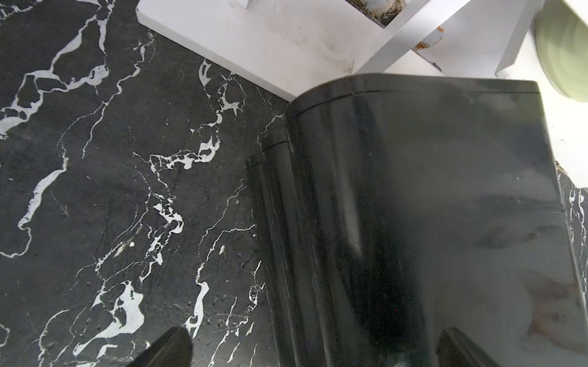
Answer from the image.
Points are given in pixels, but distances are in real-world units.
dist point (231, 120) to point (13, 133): 16.6 centimetres.
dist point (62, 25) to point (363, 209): 29.6 centimetres.
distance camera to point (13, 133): 22.3 centimetres.
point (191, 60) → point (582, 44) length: 33.6 centimetres.
